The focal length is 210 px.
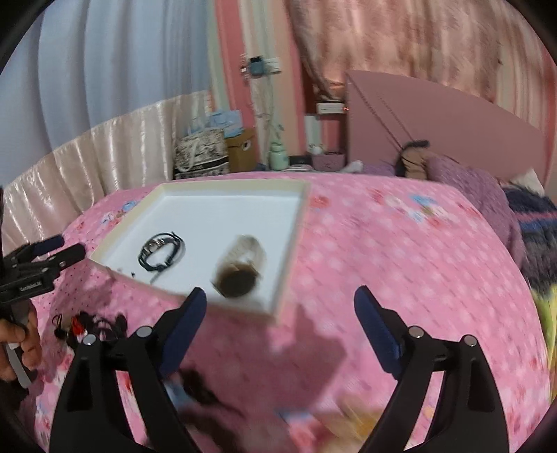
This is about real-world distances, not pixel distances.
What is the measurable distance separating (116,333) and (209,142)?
86.3 cm

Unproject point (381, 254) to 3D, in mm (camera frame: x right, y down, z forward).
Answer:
(127, 32, 242)

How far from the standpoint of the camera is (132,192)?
0.496m

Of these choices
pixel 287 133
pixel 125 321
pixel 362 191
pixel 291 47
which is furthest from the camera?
pixel 287 133

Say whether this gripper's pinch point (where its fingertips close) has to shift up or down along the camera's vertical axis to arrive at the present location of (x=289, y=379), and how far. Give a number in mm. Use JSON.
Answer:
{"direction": "down", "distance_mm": 93}

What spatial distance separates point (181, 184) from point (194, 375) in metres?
0.366

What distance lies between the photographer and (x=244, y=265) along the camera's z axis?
0.210 metres

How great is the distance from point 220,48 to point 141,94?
2.130 ft

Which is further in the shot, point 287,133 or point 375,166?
point 287,133

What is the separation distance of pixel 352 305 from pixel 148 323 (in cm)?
23.1

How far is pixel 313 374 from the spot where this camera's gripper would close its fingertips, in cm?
9.6

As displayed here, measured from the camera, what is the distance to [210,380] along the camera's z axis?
0.499 ft

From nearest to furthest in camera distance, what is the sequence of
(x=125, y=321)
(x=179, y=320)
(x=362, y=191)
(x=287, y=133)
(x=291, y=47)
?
(x=179, y=320), (x=125, y=321), (x=362, y=191), (x=291, y=47), (x=287, y=133)

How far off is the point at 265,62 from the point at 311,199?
3.345 feet

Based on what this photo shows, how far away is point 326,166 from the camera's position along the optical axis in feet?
3.748

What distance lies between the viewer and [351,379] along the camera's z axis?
0.464 ft

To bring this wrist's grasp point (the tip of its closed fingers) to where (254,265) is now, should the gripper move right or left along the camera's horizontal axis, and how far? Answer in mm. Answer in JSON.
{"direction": "left", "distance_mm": 26}

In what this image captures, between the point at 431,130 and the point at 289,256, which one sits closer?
the point at 289,256

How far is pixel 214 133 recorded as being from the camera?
868 millimetres

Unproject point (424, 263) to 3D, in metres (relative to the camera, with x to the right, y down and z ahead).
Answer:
(0.178, 0.043, 0.217)

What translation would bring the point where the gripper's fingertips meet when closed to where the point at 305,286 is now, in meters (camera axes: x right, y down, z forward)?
(0.029, 0.027, 0.101)

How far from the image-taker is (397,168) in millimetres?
978

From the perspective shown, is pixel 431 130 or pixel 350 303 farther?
pixel 431 130

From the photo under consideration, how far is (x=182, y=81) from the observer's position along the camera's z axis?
0.779 metres

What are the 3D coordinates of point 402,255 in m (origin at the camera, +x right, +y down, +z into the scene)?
(0.153, 0.033, 0.233)

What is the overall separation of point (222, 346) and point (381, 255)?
20.6cm

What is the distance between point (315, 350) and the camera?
0.170m
